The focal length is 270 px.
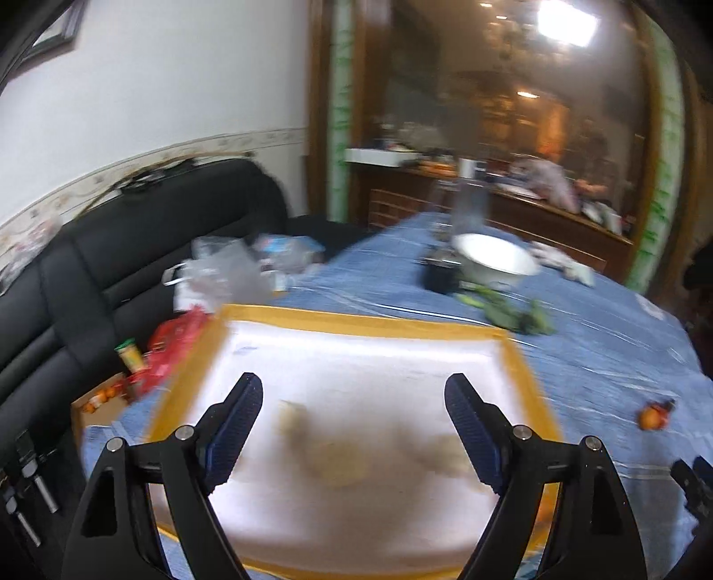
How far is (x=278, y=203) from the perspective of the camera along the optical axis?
3.731 ft

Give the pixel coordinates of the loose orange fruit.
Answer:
(652, 417)

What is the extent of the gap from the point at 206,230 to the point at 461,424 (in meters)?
1.003

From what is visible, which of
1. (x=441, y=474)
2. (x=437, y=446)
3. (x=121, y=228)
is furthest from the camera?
(x=121, y=228)

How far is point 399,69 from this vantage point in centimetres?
92.6

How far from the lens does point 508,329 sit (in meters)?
0.326

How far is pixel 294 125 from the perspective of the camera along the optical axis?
129.7 centimetres

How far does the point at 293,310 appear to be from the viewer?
0.274 m

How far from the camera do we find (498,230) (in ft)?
2.091

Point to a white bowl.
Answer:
(495, 263)

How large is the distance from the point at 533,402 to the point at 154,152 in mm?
1269

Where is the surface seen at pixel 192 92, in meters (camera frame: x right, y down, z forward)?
(-0.670, -0.869, 0.745)

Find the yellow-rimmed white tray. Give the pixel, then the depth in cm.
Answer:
(357,324), 27.9 cm

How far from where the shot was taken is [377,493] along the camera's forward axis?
0.169 metres

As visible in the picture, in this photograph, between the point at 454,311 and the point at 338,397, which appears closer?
the point at 338,397

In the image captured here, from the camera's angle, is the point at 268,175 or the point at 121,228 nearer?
the point at 121,228

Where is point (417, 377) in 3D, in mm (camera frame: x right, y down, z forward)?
(64, 77, 266)

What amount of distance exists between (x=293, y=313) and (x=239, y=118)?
123.4cm

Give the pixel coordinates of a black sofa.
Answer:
(89,268)

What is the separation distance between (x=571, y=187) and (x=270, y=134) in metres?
1.393

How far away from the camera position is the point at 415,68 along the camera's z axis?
88.5 cm
